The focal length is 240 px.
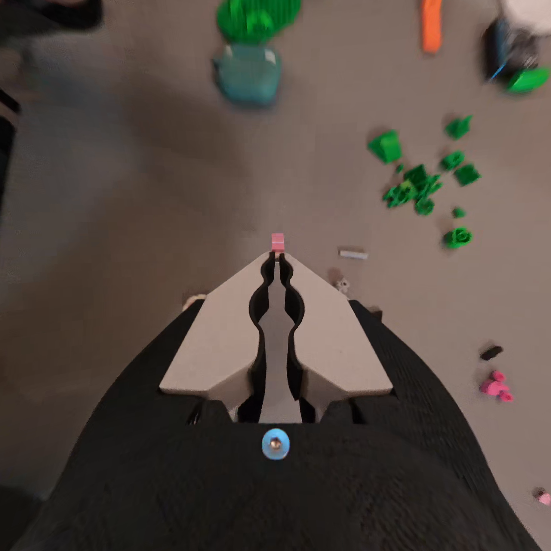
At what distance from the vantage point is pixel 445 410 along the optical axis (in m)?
0.059

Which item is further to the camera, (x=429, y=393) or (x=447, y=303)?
(x=447, y=303)

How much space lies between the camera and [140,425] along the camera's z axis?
57 mm

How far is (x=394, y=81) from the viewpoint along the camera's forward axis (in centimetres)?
24.0

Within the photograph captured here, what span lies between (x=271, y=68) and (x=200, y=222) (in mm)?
151

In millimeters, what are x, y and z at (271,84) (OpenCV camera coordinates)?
(-4, -173, 220)

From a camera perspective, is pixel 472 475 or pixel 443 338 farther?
pixel 443 338

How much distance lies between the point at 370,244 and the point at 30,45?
0.399m

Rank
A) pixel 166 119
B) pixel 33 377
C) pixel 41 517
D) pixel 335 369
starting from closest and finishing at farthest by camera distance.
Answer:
pixel 41 517 < pixel 335 369 < pixel 33 377 < pixel 166 119

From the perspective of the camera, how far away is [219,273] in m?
0.213

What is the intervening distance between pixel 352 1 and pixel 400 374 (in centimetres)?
37.3

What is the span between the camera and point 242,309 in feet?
0.301

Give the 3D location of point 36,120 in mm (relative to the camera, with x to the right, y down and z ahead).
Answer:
(-234, -152, 240)

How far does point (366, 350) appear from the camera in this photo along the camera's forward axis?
2.94 inches

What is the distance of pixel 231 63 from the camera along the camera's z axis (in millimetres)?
217

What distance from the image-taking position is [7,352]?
206mm

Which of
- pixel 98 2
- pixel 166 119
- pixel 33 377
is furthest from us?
pixel 166 119

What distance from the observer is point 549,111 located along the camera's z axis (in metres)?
0.231

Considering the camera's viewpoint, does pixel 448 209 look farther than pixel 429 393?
Yes

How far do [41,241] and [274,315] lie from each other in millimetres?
221

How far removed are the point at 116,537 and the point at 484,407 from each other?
0.254 meters

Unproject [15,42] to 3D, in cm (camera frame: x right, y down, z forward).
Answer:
(-27.1, -24.2, 25.5)

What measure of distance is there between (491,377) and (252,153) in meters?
0.283
